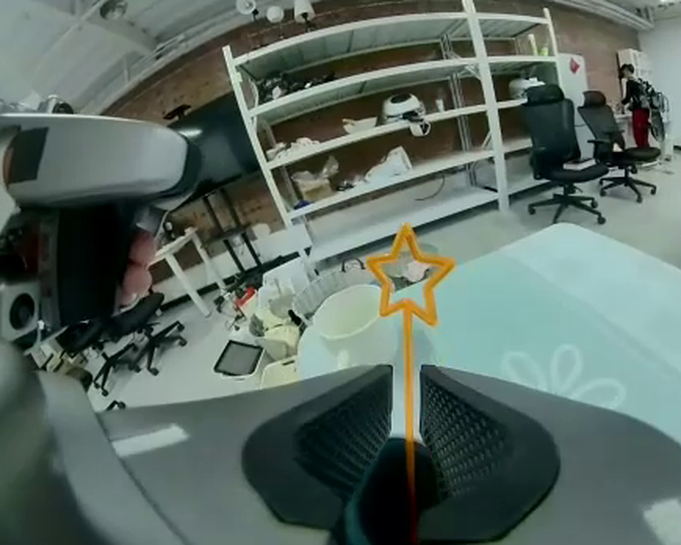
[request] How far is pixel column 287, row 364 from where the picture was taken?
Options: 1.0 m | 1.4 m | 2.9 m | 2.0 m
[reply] 1.0 m
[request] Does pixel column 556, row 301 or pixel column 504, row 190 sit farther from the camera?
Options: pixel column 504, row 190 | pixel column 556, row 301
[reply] pixel column 504, row 190
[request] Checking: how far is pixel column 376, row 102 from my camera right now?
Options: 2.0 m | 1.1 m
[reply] 2.0 m
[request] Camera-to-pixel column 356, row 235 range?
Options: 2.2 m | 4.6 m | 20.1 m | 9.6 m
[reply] 2.2 m
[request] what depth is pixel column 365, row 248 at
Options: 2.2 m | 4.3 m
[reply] 2.2 m
